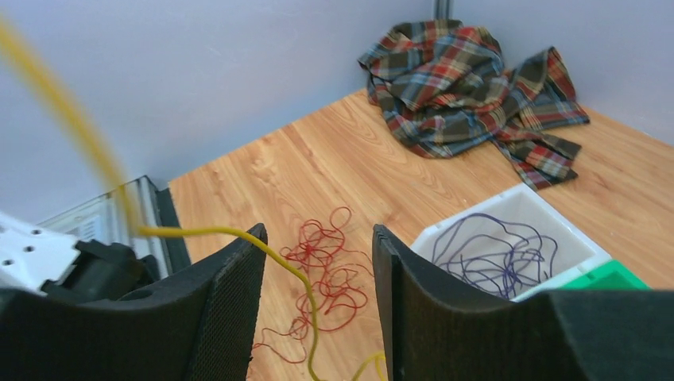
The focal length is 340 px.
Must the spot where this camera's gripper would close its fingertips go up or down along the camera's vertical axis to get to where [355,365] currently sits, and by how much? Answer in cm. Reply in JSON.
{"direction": "down", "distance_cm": 18.1}

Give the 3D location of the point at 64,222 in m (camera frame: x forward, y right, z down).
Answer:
(0.619, -0.493, 0.063)

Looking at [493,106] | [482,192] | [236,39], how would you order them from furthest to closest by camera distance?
[236,39]
[493,106]
[482,192]

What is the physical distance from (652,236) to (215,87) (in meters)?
0.702

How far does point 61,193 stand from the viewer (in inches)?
24.30

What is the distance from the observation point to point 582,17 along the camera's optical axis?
538 mm

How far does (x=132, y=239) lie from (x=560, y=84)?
0.791m

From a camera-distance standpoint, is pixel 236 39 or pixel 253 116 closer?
pixel 236 39

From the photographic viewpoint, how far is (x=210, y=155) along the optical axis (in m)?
0.717

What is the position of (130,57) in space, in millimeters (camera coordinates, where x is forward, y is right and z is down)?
(541, -325, -210)

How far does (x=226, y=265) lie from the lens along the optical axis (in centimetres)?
9.5

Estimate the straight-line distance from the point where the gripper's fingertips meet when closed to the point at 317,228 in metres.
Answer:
0.375

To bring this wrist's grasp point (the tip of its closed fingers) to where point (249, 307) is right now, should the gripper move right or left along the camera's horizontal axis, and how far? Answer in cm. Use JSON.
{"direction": "left", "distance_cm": 2.2}

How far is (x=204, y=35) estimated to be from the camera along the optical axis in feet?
1.882

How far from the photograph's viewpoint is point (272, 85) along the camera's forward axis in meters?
0.690

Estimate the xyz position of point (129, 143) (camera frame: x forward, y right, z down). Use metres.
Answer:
(0.622, -0.375, -0.083)

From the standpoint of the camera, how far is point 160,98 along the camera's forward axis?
60.2cm

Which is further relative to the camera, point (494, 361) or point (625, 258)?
point (625, 258)

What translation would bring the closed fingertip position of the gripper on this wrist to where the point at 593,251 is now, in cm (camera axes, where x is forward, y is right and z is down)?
(19.5, 27.0, 4.4)

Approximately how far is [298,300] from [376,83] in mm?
461

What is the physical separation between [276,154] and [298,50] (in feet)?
0.697

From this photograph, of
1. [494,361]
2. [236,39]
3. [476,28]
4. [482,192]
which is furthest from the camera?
[476,28]

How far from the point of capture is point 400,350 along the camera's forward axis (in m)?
0.085

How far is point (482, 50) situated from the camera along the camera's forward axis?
25.17 inches

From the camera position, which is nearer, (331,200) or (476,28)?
(331,200)

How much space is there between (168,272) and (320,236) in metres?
0.241

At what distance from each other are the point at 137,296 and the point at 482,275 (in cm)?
42.8
